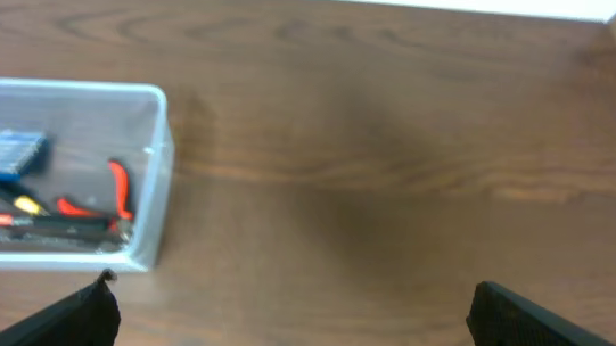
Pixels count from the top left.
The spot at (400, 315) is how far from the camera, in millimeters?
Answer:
approximately 393 mm
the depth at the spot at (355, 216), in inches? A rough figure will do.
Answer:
approximately 17 in
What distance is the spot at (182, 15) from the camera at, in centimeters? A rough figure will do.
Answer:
approximately 57 cm
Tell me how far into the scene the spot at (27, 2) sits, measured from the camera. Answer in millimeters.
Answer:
approximately 551 mm
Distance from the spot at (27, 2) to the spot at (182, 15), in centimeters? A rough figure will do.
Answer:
approximately 24 cm
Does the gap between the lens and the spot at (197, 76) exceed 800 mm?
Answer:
no
